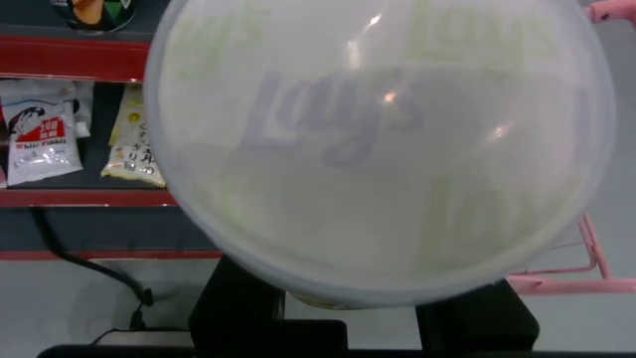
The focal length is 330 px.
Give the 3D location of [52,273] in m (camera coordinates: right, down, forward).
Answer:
(-0.840, 0.294, 1.045)

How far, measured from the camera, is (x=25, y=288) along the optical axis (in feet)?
3.368

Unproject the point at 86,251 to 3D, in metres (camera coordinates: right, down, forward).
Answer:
(-0.703, 0.214, 1.003)

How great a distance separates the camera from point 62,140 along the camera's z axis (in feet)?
2.200

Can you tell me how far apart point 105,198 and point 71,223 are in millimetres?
464

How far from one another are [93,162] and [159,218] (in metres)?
0.390

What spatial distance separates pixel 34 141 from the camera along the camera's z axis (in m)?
0.664

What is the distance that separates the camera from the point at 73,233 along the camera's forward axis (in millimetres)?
1013

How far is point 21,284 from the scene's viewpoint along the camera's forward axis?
3.373ft

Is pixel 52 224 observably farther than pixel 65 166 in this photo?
Yes

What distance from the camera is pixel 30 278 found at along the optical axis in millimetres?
1035

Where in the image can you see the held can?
(378, 139)

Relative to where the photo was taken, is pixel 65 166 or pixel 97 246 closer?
pixel 65 166

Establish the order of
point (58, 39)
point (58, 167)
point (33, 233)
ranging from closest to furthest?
point (58, 39) < point (58, 167) < point (33, 233)

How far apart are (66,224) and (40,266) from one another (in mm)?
172

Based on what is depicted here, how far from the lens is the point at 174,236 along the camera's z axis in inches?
40.81

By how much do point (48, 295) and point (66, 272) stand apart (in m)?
0.077

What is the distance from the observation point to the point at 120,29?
31.1cm
